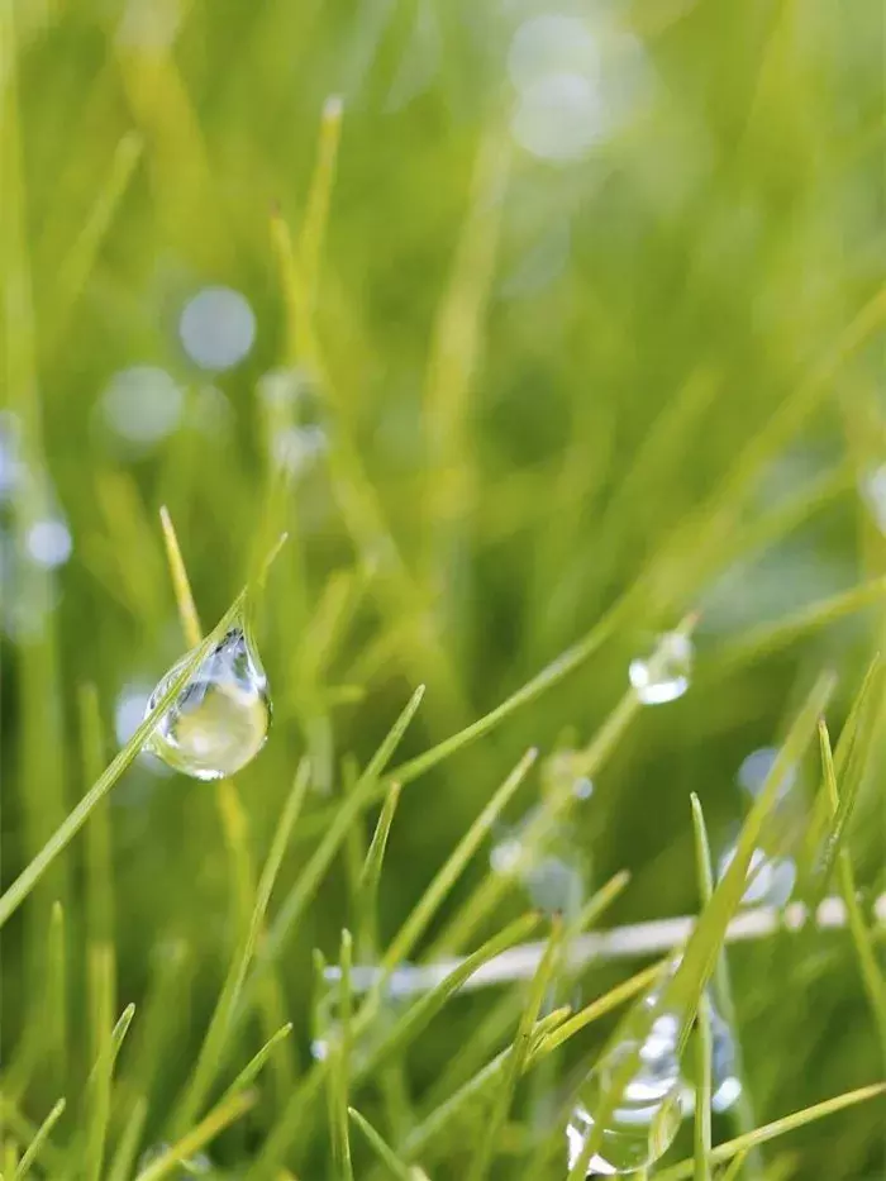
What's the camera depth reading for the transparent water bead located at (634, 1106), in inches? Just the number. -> 2.5
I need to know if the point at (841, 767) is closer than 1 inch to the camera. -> No
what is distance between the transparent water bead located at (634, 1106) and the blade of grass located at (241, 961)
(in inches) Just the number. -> 0.5
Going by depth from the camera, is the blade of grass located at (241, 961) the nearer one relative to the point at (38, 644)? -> Yes
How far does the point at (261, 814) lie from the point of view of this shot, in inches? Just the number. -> 3.2
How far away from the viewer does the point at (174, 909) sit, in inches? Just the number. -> 3.2
